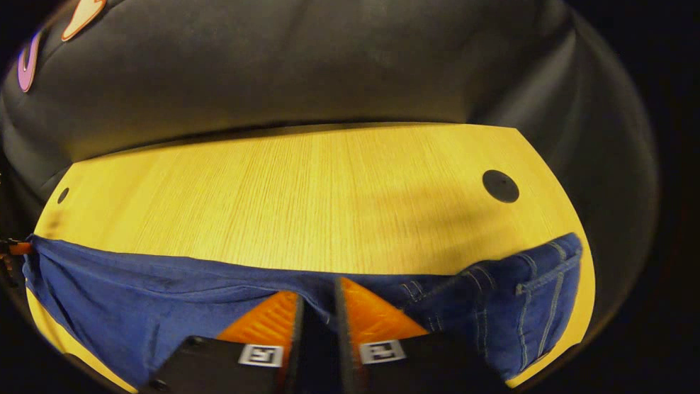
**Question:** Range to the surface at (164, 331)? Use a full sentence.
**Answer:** The surface at (164, 331) has a depth from the camera of 109 mm.

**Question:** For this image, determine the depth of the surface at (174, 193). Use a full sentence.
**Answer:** The z-distance from the camera to the surface at (174, 193) is 242 mm.

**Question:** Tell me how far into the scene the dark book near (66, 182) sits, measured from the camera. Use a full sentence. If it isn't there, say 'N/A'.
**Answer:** N/A

